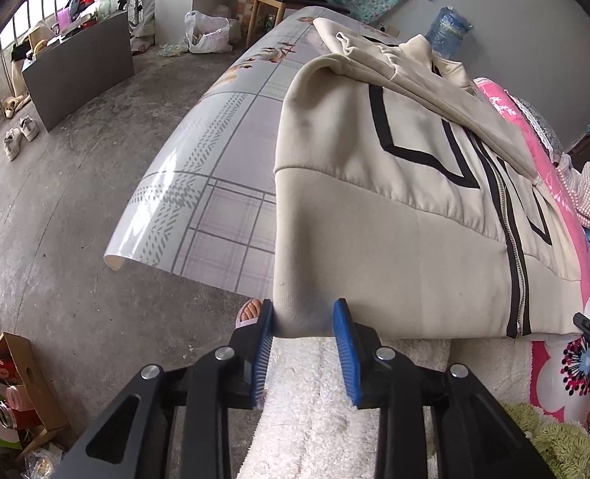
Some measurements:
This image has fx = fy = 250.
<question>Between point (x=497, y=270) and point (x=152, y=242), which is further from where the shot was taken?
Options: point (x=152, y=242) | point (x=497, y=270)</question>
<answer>point (x=497, y=270)</answer>
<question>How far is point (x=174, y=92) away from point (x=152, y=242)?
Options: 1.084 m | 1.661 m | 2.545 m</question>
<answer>1.084 m</answer>
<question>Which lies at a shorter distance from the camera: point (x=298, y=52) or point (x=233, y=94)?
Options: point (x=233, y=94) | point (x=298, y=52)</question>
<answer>point (x=233, y=94)</answer>
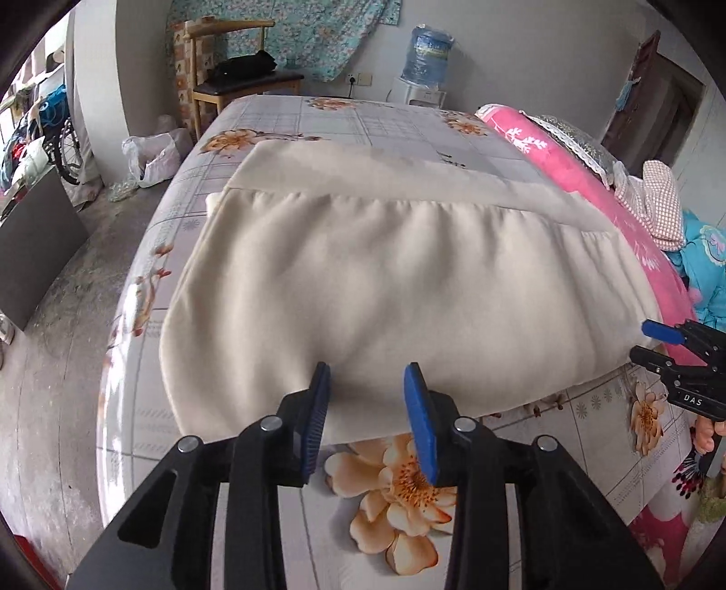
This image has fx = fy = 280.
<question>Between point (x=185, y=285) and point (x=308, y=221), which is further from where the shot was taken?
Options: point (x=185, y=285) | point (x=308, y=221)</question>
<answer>point (x=308, y=221)</answer>
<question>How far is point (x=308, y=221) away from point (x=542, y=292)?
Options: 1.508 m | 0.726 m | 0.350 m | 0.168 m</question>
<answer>0.168 m</answer>
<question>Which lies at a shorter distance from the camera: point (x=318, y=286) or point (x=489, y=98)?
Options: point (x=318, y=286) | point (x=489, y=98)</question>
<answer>point (x=318, y=286)</answer>
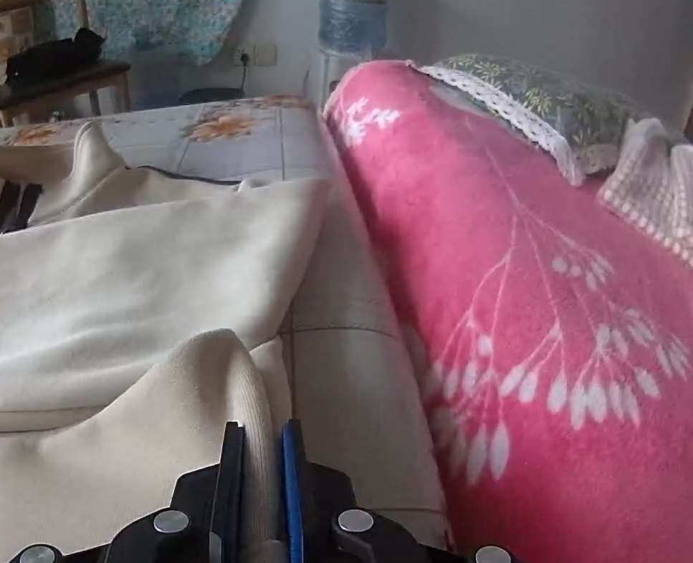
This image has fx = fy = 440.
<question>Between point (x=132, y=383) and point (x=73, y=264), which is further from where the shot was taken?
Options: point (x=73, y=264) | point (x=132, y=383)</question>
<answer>point (x=73, y=264)</answer>
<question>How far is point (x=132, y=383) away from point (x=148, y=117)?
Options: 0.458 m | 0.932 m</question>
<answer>0.458 m</answer>
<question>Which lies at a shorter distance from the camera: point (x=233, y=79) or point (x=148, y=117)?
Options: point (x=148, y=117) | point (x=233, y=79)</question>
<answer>point (x=148, y=117)</answer>
